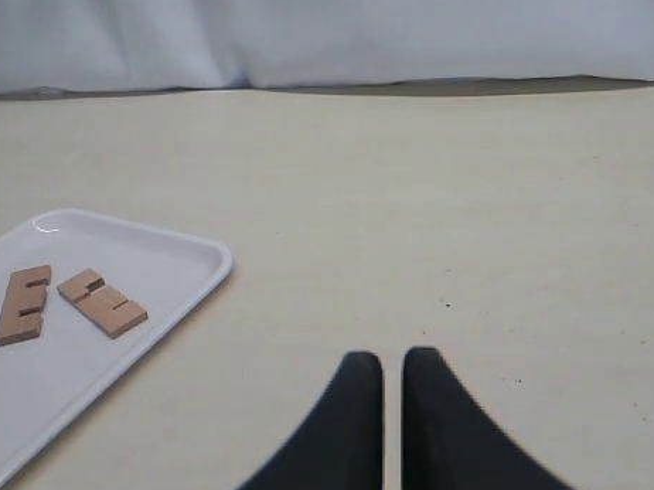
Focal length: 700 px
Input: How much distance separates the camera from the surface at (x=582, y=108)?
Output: 607 millimeters
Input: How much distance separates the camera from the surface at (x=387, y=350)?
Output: 396 millimeters
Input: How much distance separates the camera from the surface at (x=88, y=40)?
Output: 750 millimeters
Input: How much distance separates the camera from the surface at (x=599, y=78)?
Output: 648 millimeters
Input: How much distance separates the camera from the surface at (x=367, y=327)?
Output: 414 millimeters
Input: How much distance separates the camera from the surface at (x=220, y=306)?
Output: 450 millimeters
